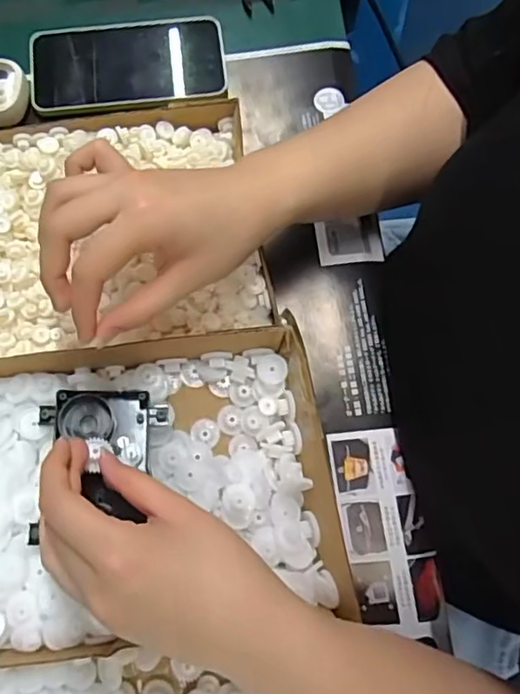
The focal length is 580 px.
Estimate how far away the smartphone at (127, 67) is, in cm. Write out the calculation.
Opposite edges: (30, 76), (224, 56)
True span parallel to the image plane ≈ 16.4 cm
Span in the image = √((224 − 30)² + (76 − 56)²) = 195 px
Depth = focal length × true span ÷ span in the image = 580 × 16.4 ÷ 195 = 48.8 cm
